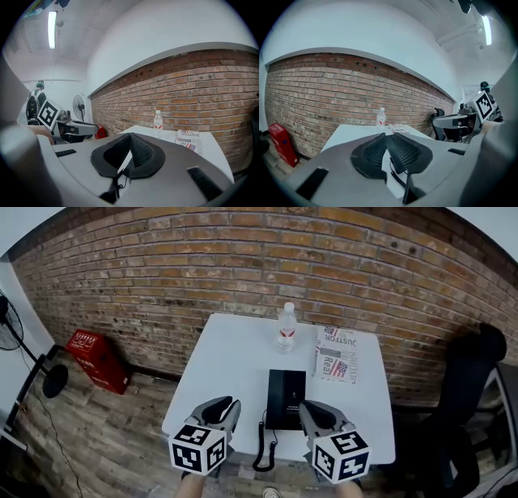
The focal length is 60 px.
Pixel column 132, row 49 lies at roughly 55.9 centimetres from the camera.
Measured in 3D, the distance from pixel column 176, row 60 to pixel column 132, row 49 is 47.9 centimetres.
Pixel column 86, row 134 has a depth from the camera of 14.4 centimetres.
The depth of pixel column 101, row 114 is 155.4 centimetres.
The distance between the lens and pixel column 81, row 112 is 174.1 centimetres.
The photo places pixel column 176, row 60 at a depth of 41.1 centimetres.
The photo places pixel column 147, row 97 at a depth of 64.5 centimetres.
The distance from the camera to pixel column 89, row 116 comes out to 228.4 centimetres.
